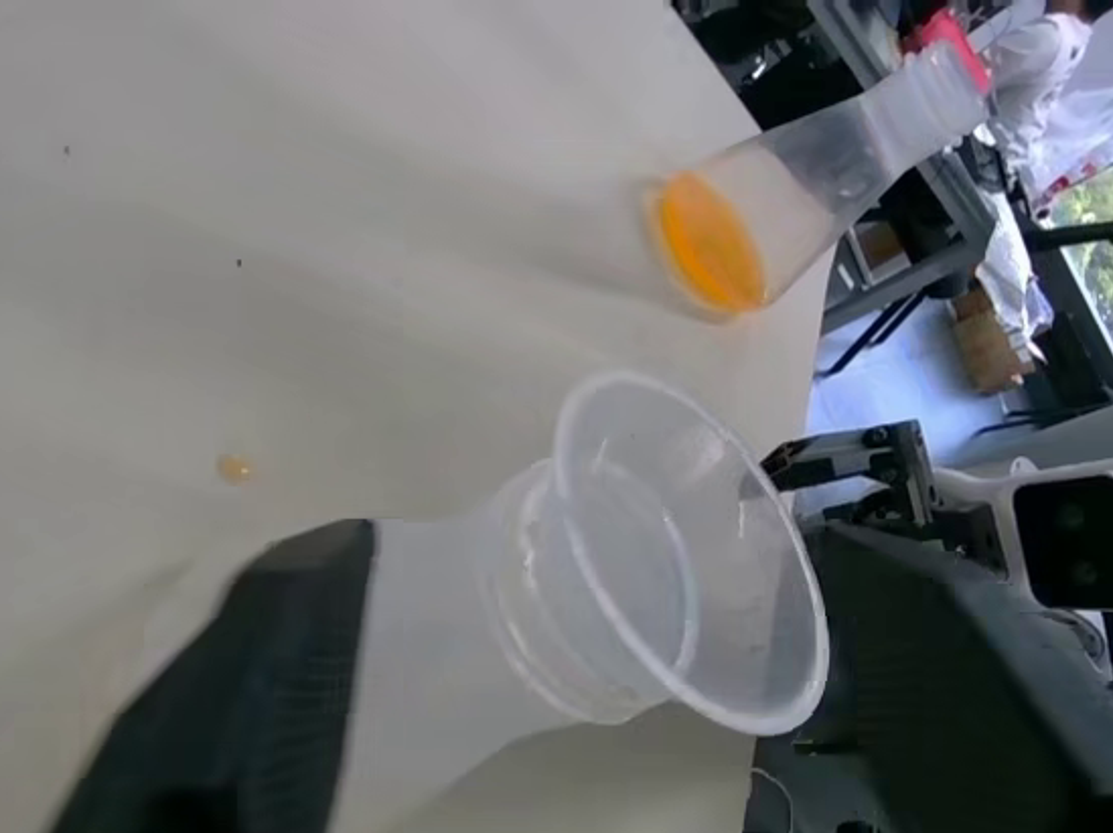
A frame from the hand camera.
Any idea how wide the orange liquid is?
Options: 4.2 centimetres | 6.6 centimetres
4.2 centimetres
What's the biggest dimension of the orange liquid?
Options: 8.3 centimetres | 5.3 centimetres
8.3 centimetres
How far does the camera sit from the bottle at (743, 221)?
Options: 42.4 centimetres | 25.0 centimetres
42.4 centimetres
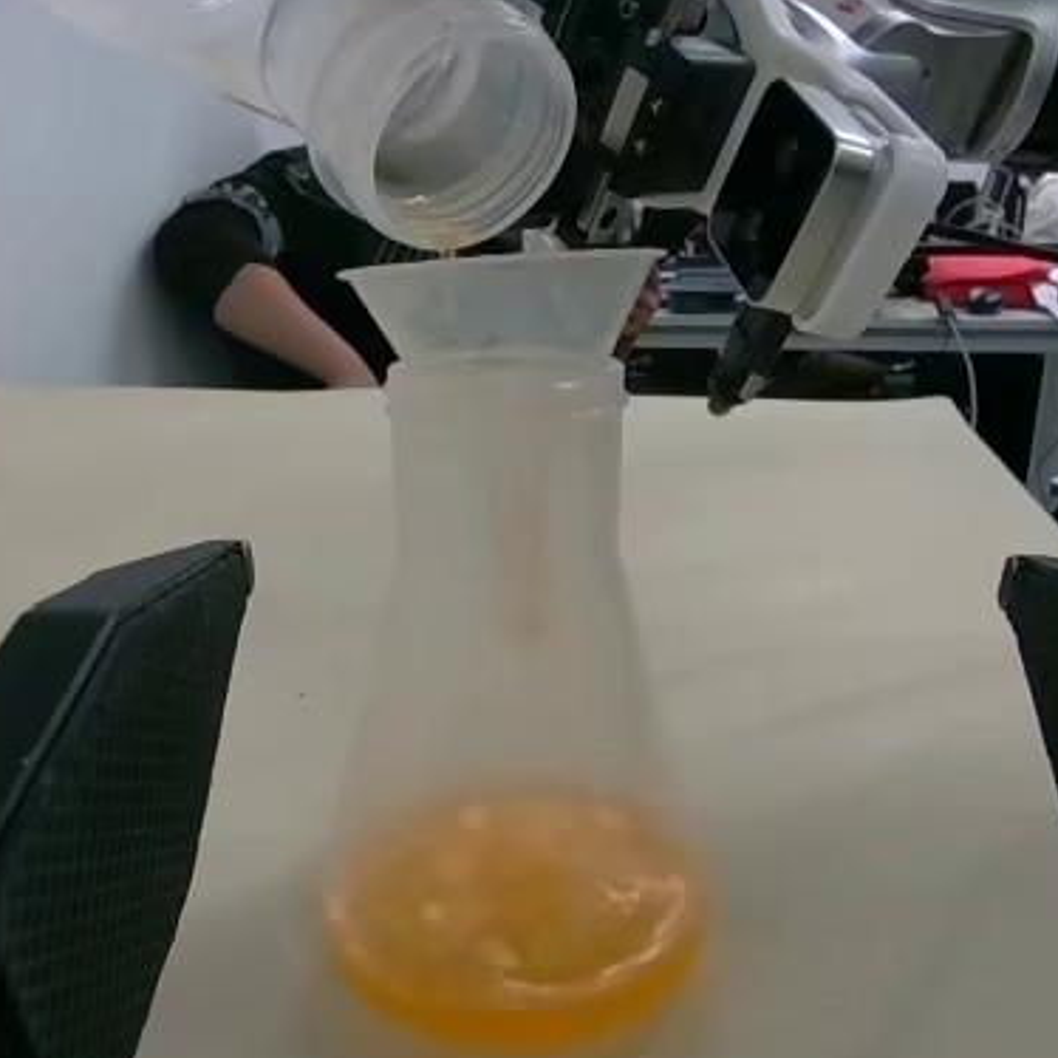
Any idea how wide the funnel at (533, 301) is?
1.5 centimetres
What's the biggest dimension of the funnel at (533, 301)?
Options: 4.4 centimetres | 2.8 centimetres | 7.0 centimetres
4.4 centimetres
How far does the camera sit from the orange liquid?
Options: 39.2 centimetres | 23.0 centimetres | 7.9 centimetres | 13.5 centimetres
23.0 centimetres
